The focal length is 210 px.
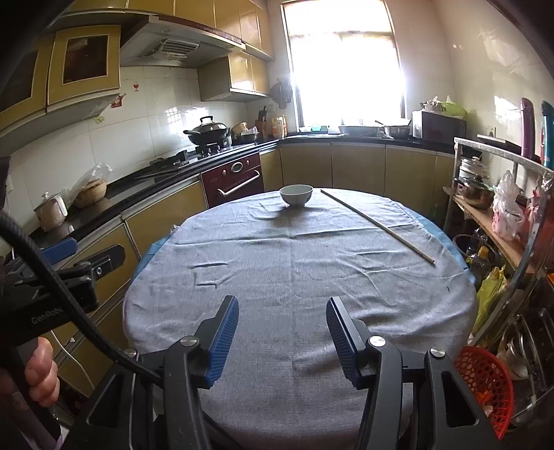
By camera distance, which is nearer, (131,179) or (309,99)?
(131,179)

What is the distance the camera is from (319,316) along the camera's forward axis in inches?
12.89

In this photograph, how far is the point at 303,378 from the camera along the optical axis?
23.8cm

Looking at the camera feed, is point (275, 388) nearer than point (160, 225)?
Yes

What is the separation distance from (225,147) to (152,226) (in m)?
0.900

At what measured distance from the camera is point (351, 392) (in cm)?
20.9

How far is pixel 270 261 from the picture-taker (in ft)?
1.551

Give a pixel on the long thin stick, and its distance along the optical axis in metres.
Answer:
(377, 224), 0.561 metres

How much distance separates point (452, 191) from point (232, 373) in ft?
3.926

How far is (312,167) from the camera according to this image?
5.372ft

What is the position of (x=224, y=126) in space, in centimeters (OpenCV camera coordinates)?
(-38.9, -82.1, 128.3)

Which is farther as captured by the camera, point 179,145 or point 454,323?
point 179,145

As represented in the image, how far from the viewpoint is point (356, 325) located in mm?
92

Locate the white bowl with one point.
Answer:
(296, 194)

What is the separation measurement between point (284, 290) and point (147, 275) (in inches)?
13.98

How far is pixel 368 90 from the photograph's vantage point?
5.268 feet

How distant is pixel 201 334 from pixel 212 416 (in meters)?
0.215

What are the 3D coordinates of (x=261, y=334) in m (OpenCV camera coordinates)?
(-0.030, 0.140, 0.310)

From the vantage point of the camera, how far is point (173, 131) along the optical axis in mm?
1254
